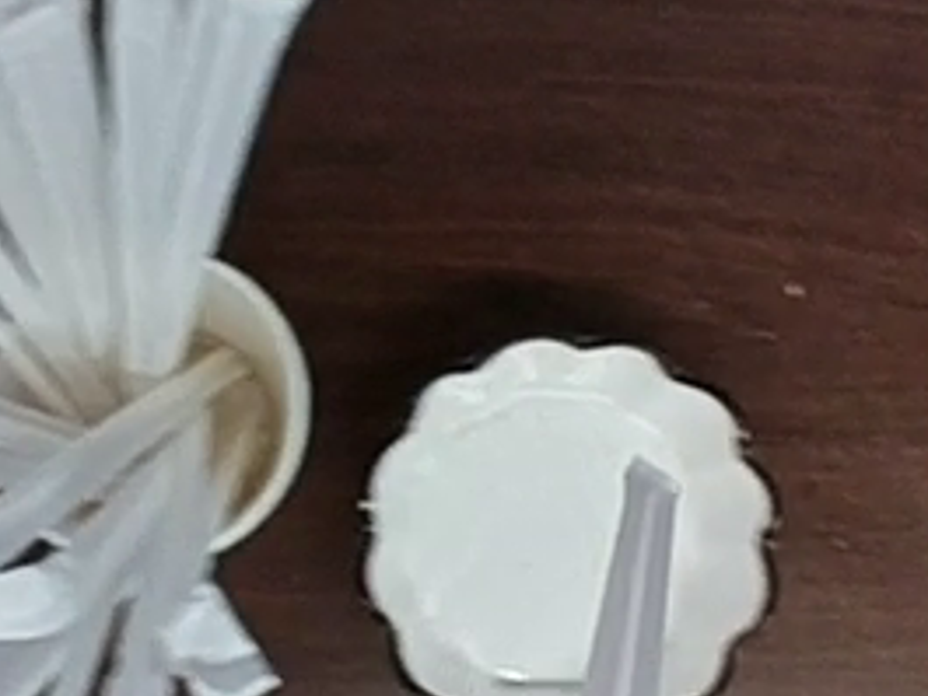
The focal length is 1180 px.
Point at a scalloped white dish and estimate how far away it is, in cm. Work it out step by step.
Pixel: (495, 494)
Opposite edges: (371, 585), (760, 482)
Size in the image = √((760 − 371)² + (585 − 482)²) = 402 px
Actual size ≈ 13.5 cm
Distance from the camera = focal length × actual size ÷ size in the image = 1180 × 13.5 ÷ 402 = 39.6 cm
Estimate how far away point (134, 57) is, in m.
0.212
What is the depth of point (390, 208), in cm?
42.9
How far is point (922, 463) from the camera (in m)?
0.447
